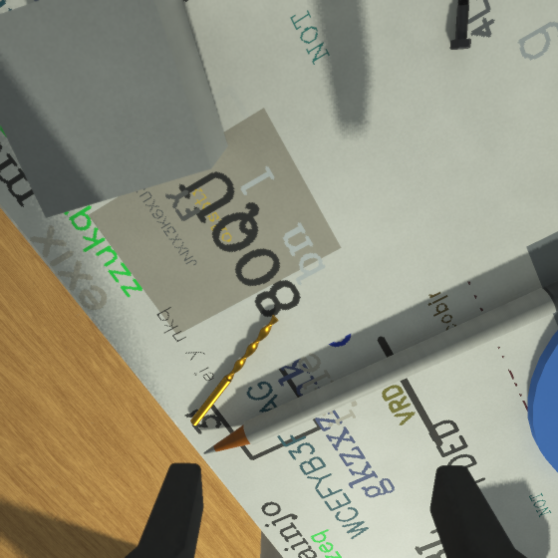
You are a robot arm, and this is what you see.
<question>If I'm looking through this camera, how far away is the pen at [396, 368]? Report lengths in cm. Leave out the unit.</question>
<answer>15.7</answer>
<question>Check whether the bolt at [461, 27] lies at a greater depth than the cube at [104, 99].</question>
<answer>yes</answer>
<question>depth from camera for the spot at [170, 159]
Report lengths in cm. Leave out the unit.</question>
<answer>10.2</answer>
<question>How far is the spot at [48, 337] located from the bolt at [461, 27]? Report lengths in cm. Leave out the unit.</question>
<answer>121.3</answer>
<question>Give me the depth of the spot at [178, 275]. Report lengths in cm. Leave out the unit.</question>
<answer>15.3</answer>
